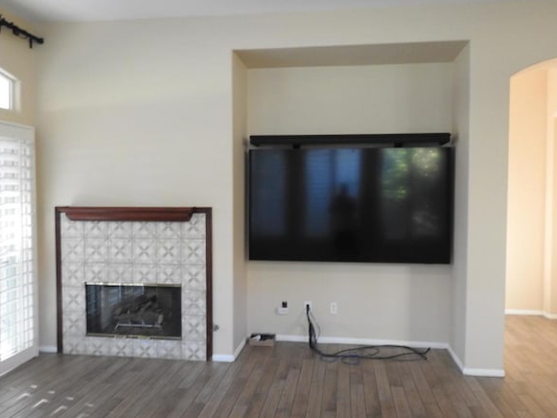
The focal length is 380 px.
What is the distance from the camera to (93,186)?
11.8 ft

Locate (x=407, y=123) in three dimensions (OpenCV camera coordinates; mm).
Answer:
(1242, -823, 3635)

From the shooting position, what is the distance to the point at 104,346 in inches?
141

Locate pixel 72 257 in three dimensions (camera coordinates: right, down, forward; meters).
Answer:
(-1.92, 0.45, 3.61)

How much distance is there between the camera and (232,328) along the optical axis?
3.42 metres

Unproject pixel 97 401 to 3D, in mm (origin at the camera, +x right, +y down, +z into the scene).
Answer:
(-1303, 1384, 2782)

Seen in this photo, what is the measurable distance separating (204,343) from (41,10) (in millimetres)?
3238

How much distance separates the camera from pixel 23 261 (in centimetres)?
344

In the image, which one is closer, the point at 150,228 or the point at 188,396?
the point at 188,396

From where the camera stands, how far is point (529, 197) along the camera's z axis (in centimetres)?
457

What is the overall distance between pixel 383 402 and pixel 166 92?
10.2 ft

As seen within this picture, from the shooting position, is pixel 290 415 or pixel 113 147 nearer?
pixel 290 415

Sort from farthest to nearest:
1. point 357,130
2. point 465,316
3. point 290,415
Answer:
1. point 357,130
2. point 465,316
3. point 290,415

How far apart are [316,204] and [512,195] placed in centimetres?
270

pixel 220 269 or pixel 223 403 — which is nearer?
pixel 223 403

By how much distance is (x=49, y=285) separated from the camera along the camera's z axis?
3.67 meters

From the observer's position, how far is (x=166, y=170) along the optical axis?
3.49 meters

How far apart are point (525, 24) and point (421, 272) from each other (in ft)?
7.44

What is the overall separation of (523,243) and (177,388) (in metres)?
4.26

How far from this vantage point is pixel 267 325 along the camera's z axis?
3.89 meters

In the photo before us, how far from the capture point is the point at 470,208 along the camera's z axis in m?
3.09

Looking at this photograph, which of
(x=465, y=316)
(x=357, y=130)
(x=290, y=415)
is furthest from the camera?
(x=357, y=130)

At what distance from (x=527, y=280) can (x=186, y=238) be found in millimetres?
4149
